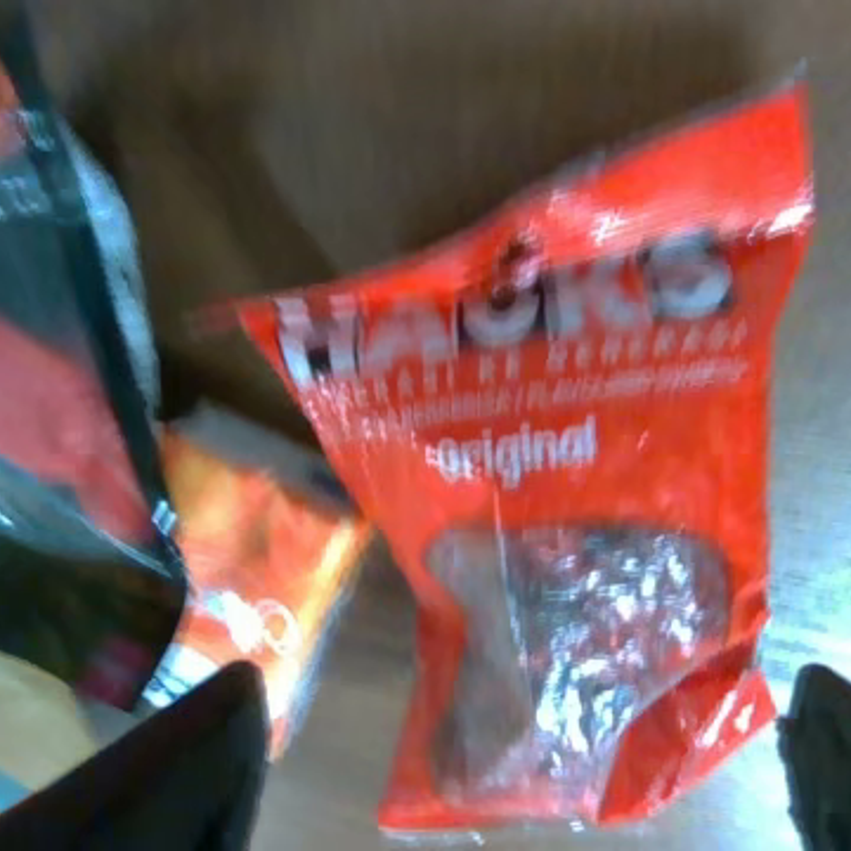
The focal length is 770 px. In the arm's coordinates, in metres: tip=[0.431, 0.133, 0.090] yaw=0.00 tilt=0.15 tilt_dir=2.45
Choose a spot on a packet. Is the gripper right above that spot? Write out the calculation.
Packet: pixel (525, 374)
Where the gripper would land: (558, 515)
Offset right in the image ~ -0.006 m
Offset up in the image ~ 0.026 m
Image right, in the arm's axes = (cos(yaw), sin(yaw)) = (cos(0.00), sin(0.00)) = (1.000, 0.000)
Image up, in the arm's axes = (-sin(yaw), cos(yaw)) = (0.000, 1.000)
Move = offset right * image right + offset up * image up = -0.006 * (1.000, 0.000) + 0.026 * (0.000, 1.000) = (-0.006, 0.026) m
New position = tip + move = (0.431, 0.133) + (-0.006, 0.026) = (0.425, 0.159) m
Length of the move = sqrt((-0.006)**2 + 0.026**2) = 0.027 m
Lined up (within 0.02 m)? 0.027 >= 0.02, so no
